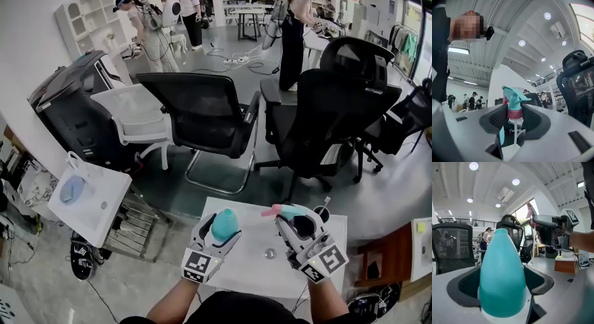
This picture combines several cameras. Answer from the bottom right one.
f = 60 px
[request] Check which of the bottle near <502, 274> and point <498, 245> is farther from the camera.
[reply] point <498, 245>
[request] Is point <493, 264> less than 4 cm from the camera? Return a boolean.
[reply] false
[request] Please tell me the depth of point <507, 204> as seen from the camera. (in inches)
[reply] approx. 214.3 in
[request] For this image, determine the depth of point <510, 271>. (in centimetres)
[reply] approx. 7.9 cm
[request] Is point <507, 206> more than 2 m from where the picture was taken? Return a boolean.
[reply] true
